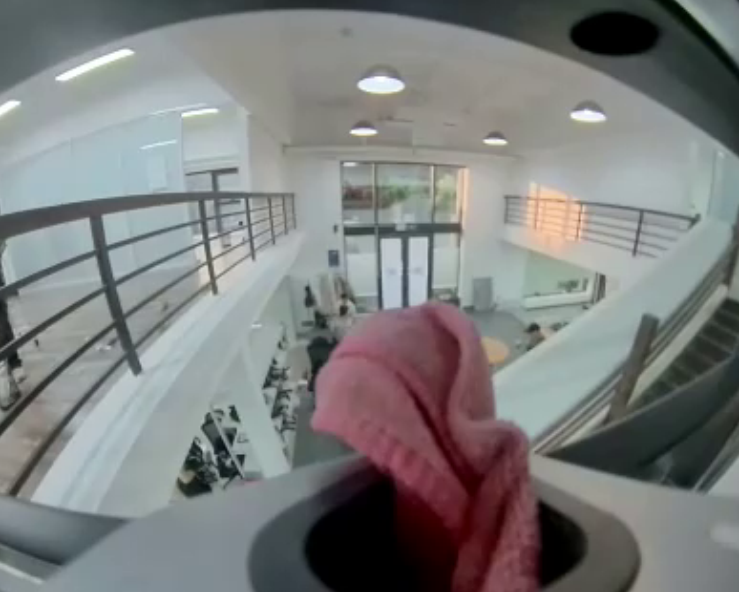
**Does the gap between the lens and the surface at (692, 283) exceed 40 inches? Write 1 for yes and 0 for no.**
1

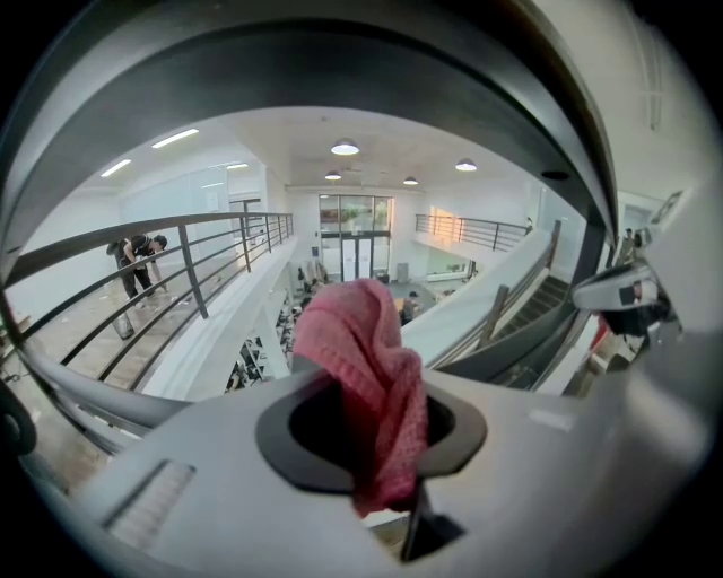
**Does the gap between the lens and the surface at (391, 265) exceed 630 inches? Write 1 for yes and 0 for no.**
0

